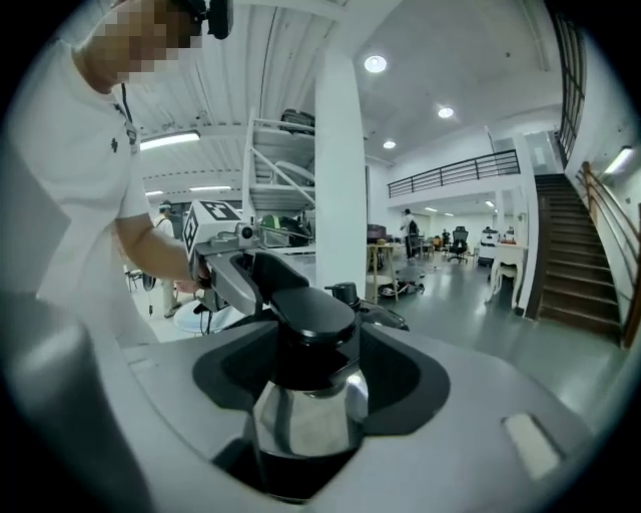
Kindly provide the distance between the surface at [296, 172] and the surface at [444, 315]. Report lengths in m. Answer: 2.06
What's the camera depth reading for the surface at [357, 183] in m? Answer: 0.85
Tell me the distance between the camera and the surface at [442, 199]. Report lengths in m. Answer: 4.99
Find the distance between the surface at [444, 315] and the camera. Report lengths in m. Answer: 1.35
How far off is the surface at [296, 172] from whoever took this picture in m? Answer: 1.07
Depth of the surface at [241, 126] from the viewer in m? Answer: 1.85
